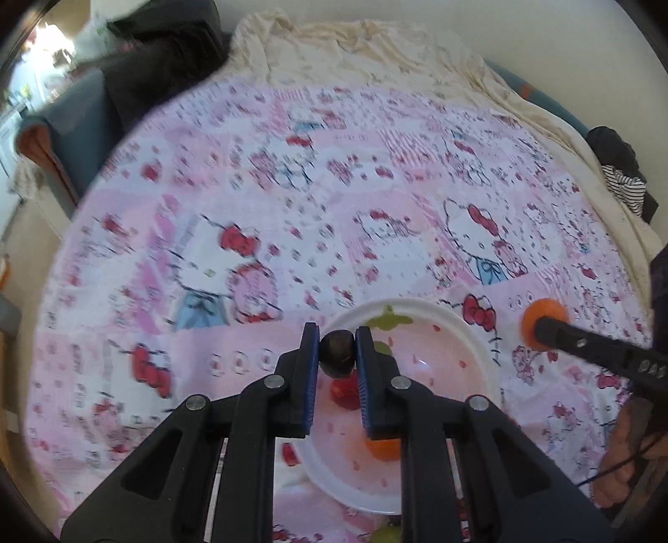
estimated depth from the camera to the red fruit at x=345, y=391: 6.7 inches
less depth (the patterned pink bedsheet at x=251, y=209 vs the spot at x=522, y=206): the patterned pink bedsheet at x=251, y=209
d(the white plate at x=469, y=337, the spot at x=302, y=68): 37.3 inches
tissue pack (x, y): can't see any tissue pack
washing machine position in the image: not visible
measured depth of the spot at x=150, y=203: 9.2 inches
